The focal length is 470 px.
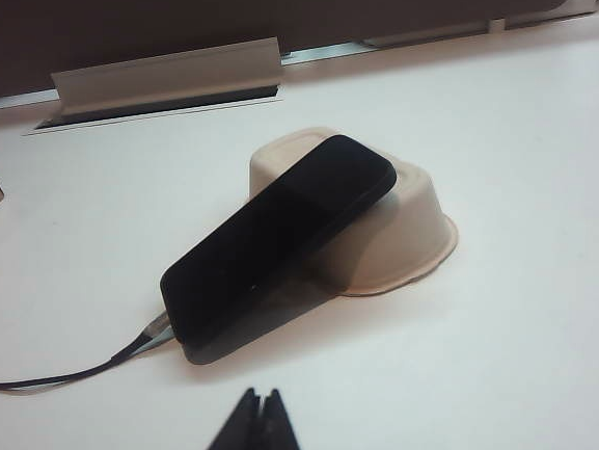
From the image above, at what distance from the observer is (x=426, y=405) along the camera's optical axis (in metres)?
0.23

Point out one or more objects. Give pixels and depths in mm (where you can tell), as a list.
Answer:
- charging cable (54, 379)
- black phone (282, 232): 287 mm
- upturned off-white tray (416, 221): 302 mm

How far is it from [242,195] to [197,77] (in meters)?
0.37

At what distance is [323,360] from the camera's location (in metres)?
0.27

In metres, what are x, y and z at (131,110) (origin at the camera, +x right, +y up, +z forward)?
(-0.252, 0.171, 0.715)

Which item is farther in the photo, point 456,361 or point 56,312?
point 56,312

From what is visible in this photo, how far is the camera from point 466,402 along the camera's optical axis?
0.23m

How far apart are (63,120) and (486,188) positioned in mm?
635

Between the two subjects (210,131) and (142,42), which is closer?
(210,131)

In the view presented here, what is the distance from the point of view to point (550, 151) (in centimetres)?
40.2

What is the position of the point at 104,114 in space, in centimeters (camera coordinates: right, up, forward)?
(-29.5, 16.6, 72.2)

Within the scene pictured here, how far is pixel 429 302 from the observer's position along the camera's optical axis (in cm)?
28.6

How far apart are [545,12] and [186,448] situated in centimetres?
73.7

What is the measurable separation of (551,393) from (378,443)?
0.283 ft

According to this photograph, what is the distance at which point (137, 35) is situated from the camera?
0.73m

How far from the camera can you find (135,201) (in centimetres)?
46.9

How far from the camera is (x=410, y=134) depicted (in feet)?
1.57

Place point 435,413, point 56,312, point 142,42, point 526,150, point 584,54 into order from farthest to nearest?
point 142,42 → point 584,54 → point 526,150 → point 56,312 → point 435,413
